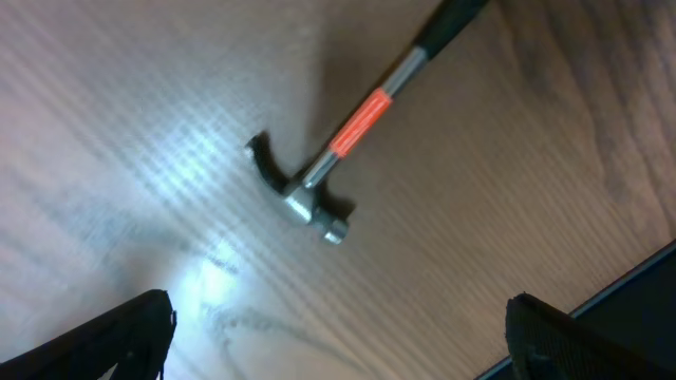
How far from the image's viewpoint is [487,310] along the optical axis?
21.4 centimetres

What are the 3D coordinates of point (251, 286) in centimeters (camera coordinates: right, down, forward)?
(-5.2, 5.6, 20.0)

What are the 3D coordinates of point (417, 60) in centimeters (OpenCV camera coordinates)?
(3.5, -5.9, 15.4)

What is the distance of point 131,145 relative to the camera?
0.169 meters

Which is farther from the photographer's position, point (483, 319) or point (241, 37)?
point (483, 319)

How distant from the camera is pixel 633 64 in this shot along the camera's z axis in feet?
0.548

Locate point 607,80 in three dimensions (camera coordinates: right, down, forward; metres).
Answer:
(0.133, -0.055, 0.169)

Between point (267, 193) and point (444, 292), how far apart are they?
0.121 metres

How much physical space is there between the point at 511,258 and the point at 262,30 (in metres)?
0.183

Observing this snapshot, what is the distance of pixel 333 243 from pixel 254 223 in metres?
0.045

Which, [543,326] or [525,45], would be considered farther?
[525,45]

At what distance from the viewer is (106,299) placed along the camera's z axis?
199 mm

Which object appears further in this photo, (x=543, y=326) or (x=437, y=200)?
(x=437, y=200)

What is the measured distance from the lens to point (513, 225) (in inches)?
7.64

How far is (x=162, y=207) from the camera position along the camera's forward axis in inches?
7.13

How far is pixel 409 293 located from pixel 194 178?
0.139 metres

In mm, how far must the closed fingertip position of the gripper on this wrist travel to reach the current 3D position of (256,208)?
102

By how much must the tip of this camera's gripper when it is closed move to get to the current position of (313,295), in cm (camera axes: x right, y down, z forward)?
(-1.6, 2.8, 10.9)

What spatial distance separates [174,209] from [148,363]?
0.363ft

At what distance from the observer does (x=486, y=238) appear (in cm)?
19.6

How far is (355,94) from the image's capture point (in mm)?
166

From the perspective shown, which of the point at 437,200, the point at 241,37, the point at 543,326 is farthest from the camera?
the point at 437,200

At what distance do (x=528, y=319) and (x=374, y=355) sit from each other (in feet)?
0.521

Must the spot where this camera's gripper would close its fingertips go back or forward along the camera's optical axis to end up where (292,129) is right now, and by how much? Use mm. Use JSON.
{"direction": "forward", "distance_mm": 75}

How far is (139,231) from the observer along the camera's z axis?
0.185 meters

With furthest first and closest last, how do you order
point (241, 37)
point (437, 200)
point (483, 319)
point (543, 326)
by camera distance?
point (483, 319)
point (437, 200)
point (241, 37)
point (543, 326)

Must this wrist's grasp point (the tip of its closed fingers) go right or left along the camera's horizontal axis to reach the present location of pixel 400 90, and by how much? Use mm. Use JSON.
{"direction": "right", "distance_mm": 29}
